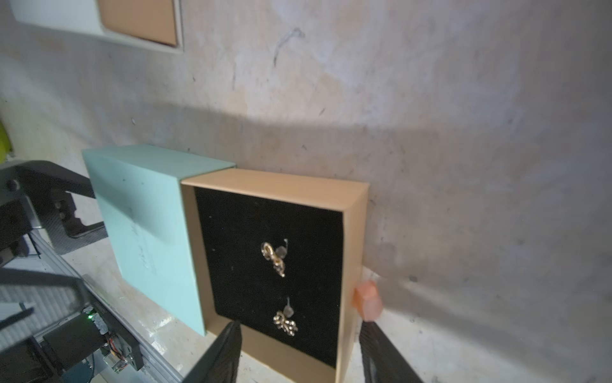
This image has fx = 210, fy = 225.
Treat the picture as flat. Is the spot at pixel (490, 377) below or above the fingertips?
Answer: Below
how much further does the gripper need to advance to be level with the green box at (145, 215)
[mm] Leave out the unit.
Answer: 36
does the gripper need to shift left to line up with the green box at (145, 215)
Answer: Yes
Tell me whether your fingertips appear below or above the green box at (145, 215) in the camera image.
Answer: Below
